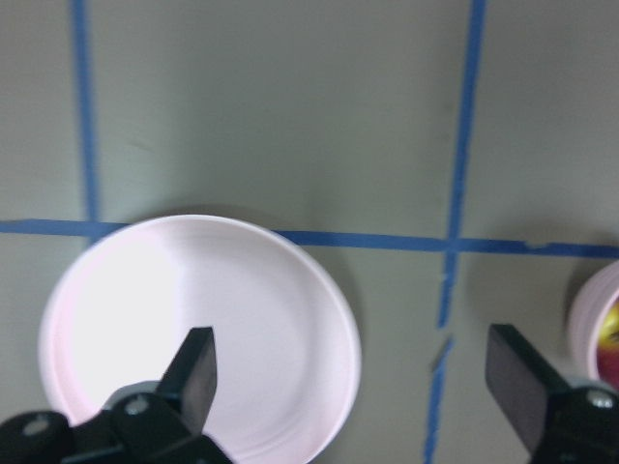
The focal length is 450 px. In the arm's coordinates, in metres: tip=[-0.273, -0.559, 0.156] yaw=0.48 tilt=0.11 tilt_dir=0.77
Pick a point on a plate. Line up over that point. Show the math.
Plate: at (166, 275)
Going straight down, the gripper lands at: (316, 248)
Gap right in the image ≈ -0.100 m
Gap up in the image ≈ -0.014 m
Image right, in the arm's axes = (cos(yaw), sin(yaw)) = (cos(0.48), sin(0.48)) = (0.887, 0.462)
Image up, in the arm's axes = (-sin(yaw), cos(yaw)) = (-0.462, 0.887)
Move = gap right × image right + gap up × image up = -0.100 × (0.887, 0.462) + (-0.014) × (-0.462, 0.887) = (-0.082, -0.059) m
New position = tip + move = (-0.273, -0.559) + (-0.082, -0.059) = (-0.355, -0.618) m
Length of the move = √((-0.082)² + (-0.059)²) = 0.101 m
Lined up before the move (within 0.02 m)? 0.101 ≥ 0.02, so no
